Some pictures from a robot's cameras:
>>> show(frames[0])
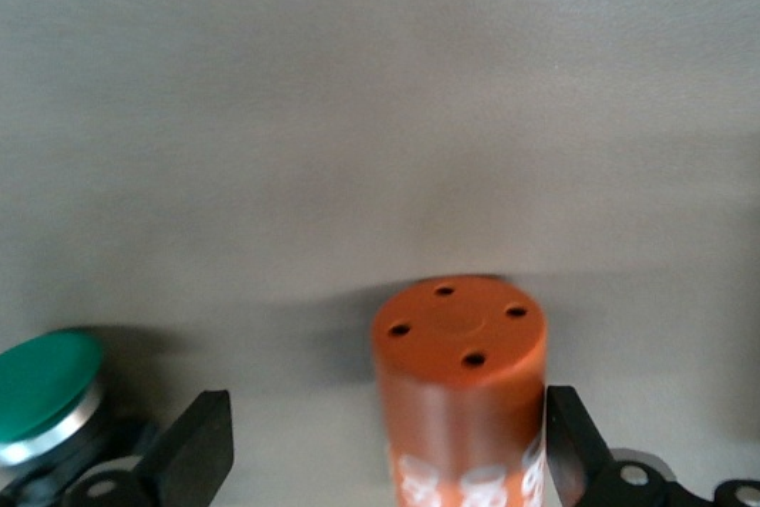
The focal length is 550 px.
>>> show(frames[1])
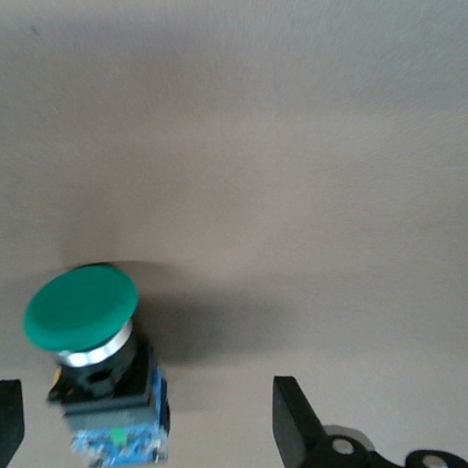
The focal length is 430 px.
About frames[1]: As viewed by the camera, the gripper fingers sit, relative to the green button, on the right.
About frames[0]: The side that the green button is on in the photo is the left.
